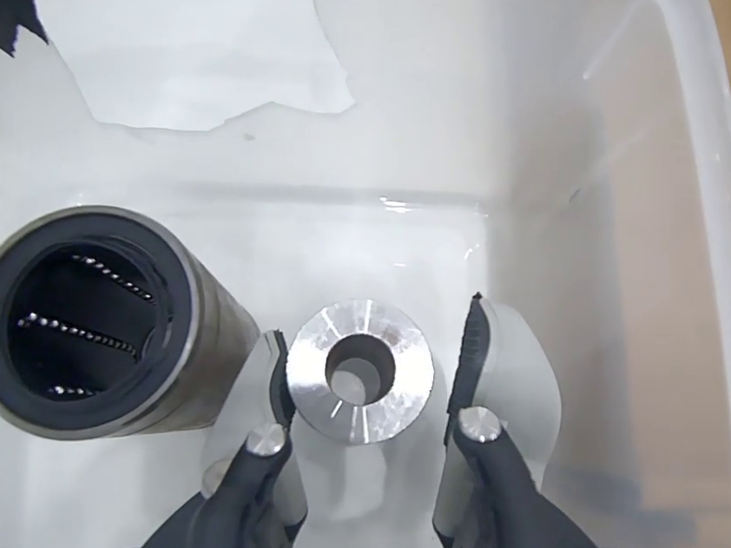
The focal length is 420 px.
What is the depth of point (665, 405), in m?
0.08
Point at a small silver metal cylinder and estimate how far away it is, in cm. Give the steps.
Pixel: (349, 346)
Endpoints: (308, 320), (411, 423)
Size in the image = √((411 − 308)² + (423 − 320)²) = 146 px
Real size ≈ 3.7 cm
Distance = focal length × real size ÷ size in the image = 420 × 3.7 ÷ 146 = 10.6 cm
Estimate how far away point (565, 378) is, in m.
0.12
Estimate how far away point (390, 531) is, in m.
0.15
